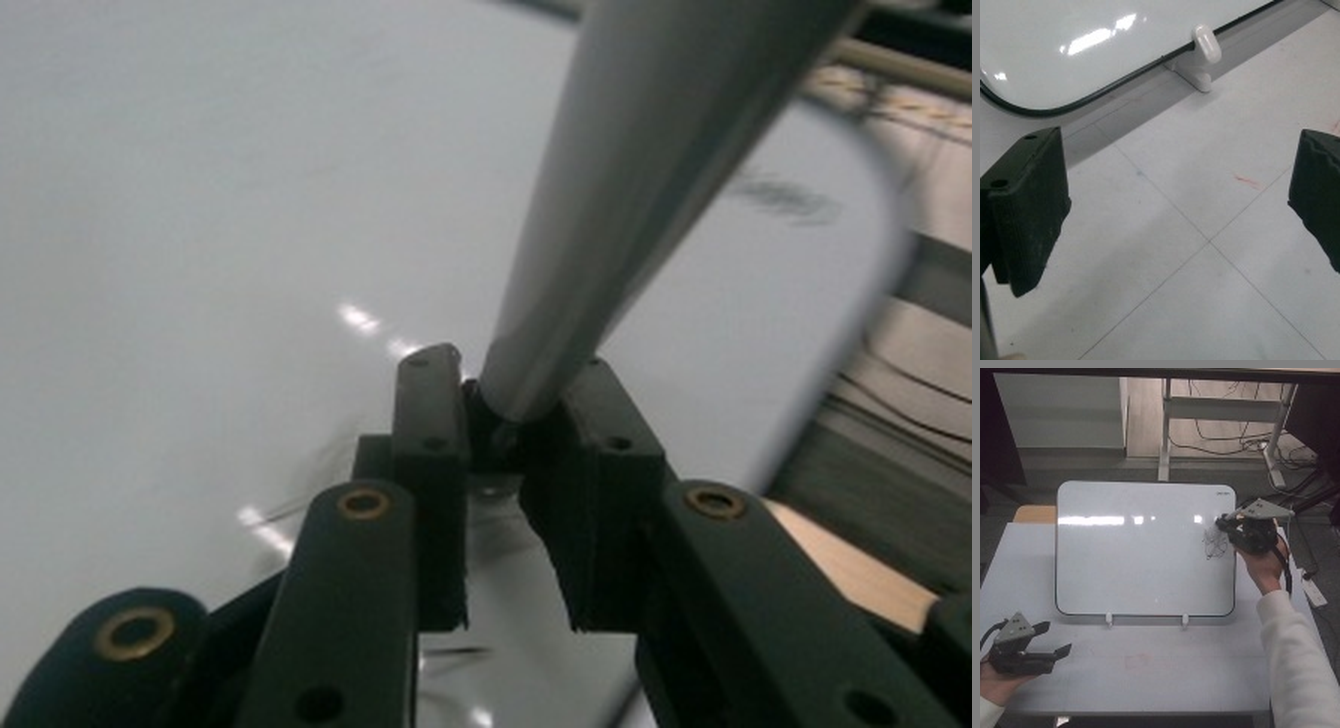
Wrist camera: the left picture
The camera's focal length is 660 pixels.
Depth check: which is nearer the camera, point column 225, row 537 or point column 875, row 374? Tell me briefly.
Going with point column 225, row 537.
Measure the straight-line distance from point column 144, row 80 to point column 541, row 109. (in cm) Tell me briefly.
Somewhere around 11.3 cm.
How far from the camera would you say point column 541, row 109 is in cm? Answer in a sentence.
It's 14.4 cm away.
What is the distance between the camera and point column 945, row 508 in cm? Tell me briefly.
Around 136.0 cm.
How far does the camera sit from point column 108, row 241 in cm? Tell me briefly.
Close to 16.0 cm.
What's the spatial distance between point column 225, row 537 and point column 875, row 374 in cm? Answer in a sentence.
They're about 179.1 cm apart.
